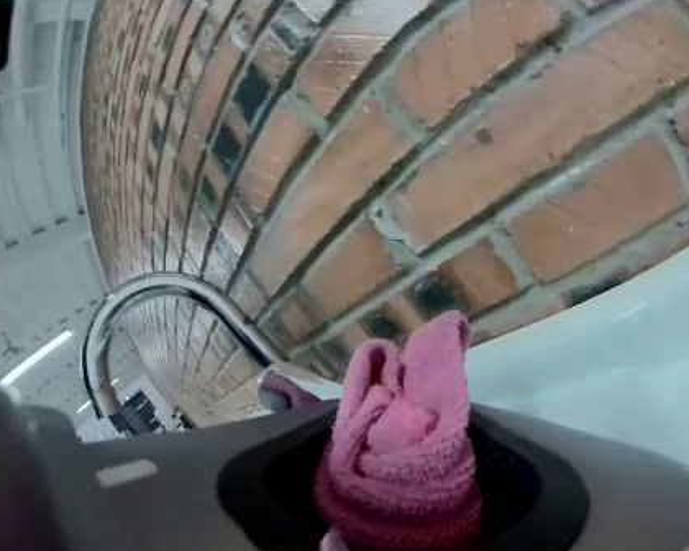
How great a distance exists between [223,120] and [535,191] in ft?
0.94

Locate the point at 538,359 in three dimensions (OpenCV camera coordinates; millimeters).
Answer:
(125, 57, 125)

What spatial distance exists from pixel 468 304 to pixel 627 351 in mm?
109

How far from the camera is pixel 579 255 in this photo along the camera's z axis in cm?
10.4

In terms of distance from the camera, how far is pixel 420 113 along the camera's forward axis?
0.428ft

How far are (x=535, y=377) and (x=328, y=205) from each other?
7.81 inches

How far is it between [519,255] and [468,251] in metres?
0.03

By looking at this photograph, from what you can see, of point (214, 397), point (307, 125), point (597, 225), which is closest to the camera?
point (597, 225)

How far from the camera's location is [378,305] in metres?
0.21

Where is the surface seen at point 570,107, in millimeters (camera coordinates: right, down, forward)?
(110, -91, 80)

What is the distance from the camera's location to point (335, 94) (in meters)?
0.16

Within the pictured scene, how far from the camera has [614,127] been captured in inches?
2.70

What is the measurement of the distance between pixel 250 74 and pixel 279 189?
0.363ft

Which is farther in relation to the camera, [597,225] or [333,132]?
[333,132]

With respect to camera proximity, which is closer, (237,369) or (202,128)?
(202,128)

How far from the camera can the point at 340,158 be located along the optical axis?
17.5 cm

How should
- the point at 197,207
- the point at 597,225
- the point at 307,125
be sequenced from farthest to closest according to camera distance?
the point at 197,207, the point at 307,125, the point at 597,225

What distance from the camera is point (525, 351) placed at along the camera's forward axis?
5.32 inches

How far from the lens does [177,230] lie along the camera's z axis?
397 mm

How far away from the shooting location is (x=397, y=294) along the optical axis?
195mm

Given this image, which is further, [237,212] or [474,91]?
[237,212]

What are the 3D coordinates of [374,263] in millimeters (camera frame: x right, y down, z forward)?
(24, -10, 196)
